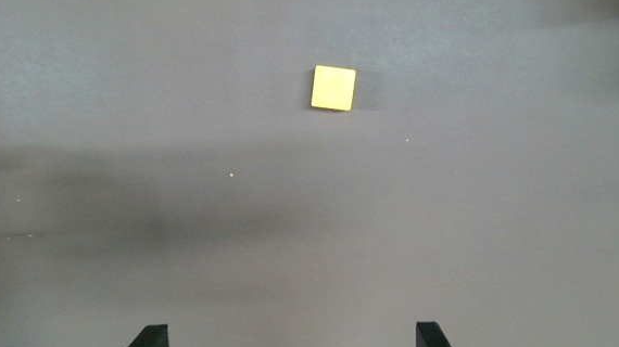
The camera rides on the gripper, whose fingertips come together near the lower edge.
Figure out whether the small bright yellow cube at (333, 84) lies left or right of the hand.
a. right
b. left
a
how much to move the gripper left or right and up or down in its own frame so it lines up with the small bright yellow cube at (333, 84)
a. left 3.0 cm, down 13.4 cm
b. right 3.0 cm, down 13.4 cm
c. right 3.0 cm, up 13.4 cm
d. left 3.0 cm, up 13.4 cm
c
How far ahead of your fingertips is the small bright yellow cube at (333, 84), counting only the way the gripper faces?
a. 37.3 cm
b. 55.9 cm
a
